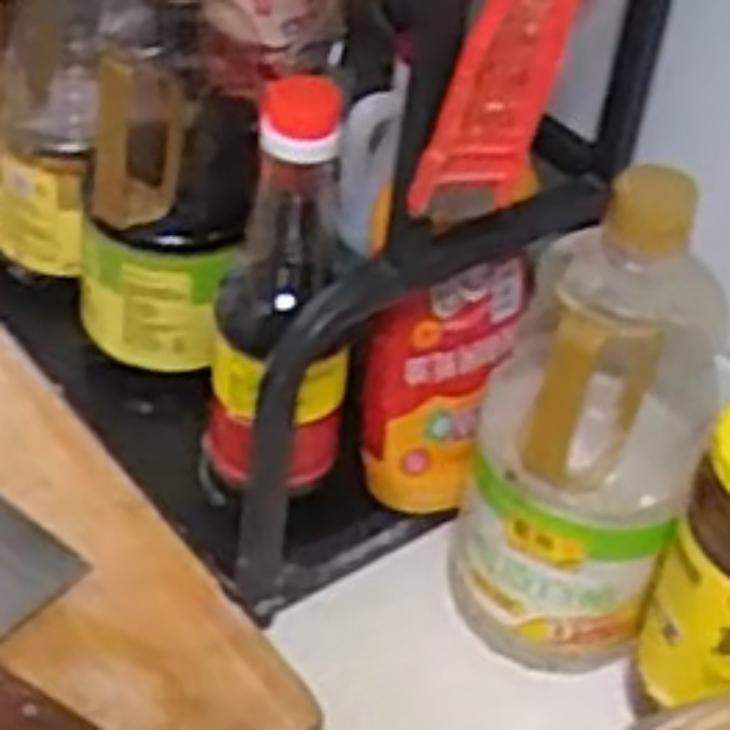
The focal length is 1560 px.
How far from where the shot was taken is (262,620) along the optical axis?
77.4 cm

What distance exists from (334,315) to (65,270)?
0.899 feet

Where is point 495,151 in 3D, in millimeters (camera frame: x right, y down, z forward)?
(54, -89, 646)

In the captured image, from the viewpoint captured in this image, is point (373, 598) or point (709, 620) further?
point (373, 598)

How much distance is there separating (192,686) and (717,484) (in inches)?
9.84

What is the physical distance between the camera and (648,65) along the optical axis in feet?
2.341

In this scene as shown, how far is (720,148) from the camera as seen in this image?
0.730 meters

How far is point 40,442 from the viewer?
32.89 inches

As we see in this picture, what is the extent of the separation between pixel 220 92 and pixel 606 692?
35.7 cm

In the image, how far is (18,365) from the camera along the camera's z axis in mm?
884

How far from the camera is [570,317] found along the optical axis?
2.163ft

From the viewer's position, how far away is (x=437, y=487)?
2.644 ft

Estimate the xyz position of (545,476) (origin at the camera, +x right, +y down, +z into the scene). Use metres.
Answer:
(0.079, 0.048, 0.701)

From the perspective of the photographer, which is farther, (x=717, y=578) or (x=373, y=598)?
(x=373, y=598)

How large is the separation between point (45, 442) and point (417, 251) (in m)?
0.262

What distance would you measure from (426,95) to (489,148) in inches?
1.50

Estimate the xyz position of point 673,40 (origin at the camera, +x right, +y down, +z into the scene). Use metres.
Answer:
(0.139, -0.146, 0.705)

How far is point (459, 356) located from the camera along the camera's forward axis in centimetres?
76.8

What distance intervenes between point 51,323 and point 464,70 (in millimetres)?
401

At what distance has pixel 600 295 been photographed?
66.2 centimetres
